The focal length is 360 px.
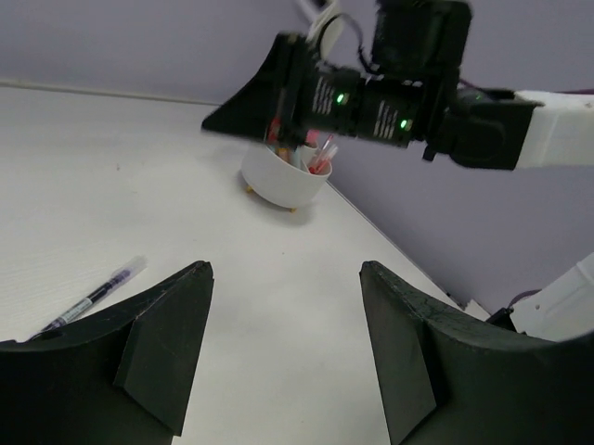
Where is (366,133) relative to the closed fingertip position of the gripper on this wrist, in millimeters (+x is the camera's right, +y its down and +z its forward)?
(63, -97, 163)

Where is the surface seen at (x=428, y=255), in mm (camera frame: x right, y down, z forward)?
(287, 61, 808)

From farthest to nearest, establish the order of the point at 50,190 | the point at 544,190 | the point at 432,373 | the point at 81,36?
the point at 544,190
the point at 81,36
the point at 50,190
the point at 432,373

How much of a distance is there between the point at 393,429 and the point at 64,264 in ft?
1.213

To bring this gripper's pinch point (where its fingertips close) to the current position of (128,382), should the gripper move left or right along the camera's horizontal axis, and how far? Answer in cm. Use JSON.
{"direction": "left", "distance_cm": 3.1}

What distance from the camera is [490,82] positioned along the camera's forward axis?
674mm

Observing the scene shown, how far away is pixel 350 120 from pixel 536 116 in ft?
0.487

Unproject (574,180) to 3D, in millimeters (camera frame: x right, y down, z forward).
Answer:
(485, -84, 632)

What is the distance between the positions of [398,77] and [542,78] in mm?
503

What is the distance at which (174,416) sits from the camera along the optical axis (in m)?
0.105

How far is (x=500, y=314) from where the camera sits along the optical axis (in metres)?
0.467

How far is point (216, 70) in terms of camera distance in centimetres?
82.0

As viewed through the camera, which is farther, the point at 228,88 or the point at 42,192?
the point at 228,88

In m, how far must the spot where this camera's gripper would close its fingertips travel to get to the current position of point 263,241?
0.413

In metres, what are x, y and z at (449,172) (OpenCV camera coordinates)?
(0.311, -0.114, 0.750)

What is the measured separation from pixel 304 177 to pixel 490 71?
1.348ft

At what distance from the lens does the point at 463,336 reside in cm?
6.9

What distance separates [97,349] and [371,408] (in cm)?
42.6

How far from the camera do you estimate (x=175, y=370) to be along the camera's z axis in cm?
10.7

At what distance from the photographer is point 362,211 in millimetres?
880

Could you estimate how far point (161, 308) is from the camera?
96 mm

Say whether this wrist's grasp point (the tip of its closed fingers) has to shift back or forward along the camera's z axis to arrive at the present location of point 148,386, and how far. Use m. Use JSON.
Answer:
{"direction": "back", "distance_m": 0.061}

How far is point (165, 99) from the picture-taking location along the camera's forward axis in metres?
0.783

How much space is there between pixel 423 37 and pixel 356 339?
379 millimetres

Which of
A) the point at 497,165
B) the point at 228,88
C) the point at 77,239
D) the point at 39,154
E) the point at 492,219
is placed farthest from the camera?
the point at 228,88

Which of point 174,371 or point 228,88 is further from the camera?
point 228,88

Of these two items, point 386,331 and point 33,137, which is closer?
point 386,331
